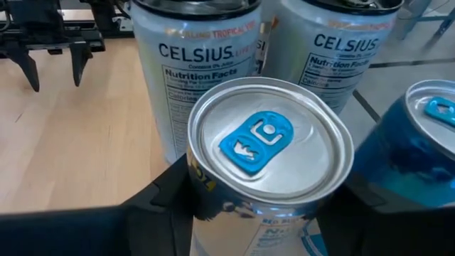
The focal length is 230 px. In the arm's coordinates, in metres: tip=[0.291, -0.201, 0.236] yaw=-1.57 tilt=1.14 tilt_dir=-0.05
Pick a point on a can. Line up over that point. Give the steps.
Can: at (269, 143)
Where the gripper would land: (249, 166)
Gap right in the picture ≈ -0.001 m
Gap up in the picture ≈ -0.014 m, ignoring height (the point only appears above the landing spot because of the viewpoint)
Picture right, in the arm's axes = (cos(yaw), sin(yaw)) = (cos(-1.57), sin(-1.57)) = (0.001, -1.000)
Picture up, in the arm's axes = (-sin(yaw), cos(yaw)) = (1.000, 0.001)
Move = gap right * picture right + gap up * picture up = -0.001 * (0.001, -1.000) + (-0.014) * (1.000, 0.001) = (-0.014, 0.001) m
Target = tip + move = (0.291, -0.201) + (-0.014, 0.001) = (0.277, -0.200) m
Length of the move = sqrt((-0.014)^2 + 0.001^2) = 0.014 m
Lined up to begin with (within 0.02 m)? 0.014 < 0.02, so yes
